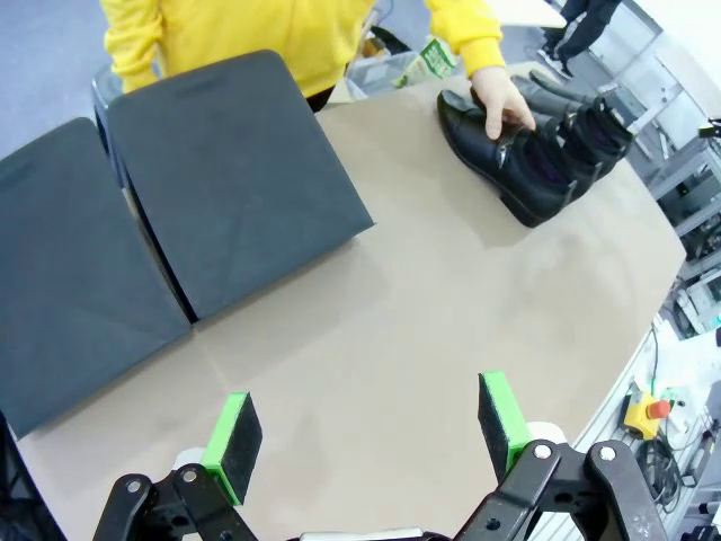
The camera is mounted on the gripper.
Q: Estimate the camera's range to the surface at <126, 16>. I need it in cm.
A: Approx. 38.2 centimetres.
Q: am i right that the surface at <225, 195> is further from camera than the surface at <27, 135>
True or false?
A: False.
Q: How do the surface at <415, 40> and the surface at <230, 89> compare, which is closer to the camera?
A: The surface at <230, 89>.
